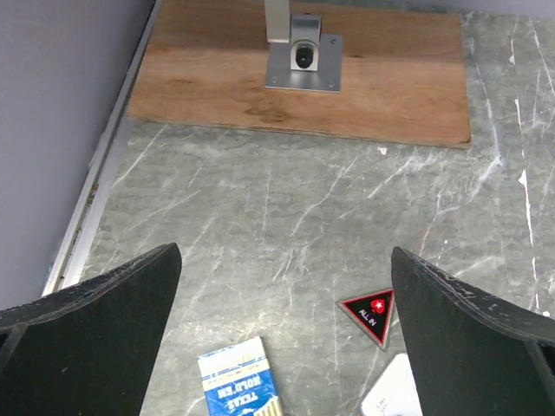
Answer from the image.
(1) From the camera's point of view, which is nearer: the surface at column 554, row 72 or the surface at column 448, row 381?
Solution: the surface at column 448, row 381
(2) Given 190 mm, is the surface at column 107, row 388 nearer the camera than that? Yes or no?
Solution: yes
(3) how far away is the surface at column 89, row 303 from the camera in this shot
Solution: 89 mm
(4) How far does the camera sit from the surface at column 311, row 260?
Solution: 420 mm
(5) Judge whether the surface at column 484, row 272 lies more than 1000 mm away from the camera. Yes or no?
Solution: no
(6) 800 mm: is the surface at column 479, row 237 farther than that from the camera? Yes or no?
Solution: no
(7) Compute the norm of the vector from the surface at column 448, row 381 to the surface at column 107, row 388.
Solution: 86 mm
(8) How much distance lies between the surface at column 89, row 303 and the surface at column 554, row 72, point to point?
Solution: 642 mm
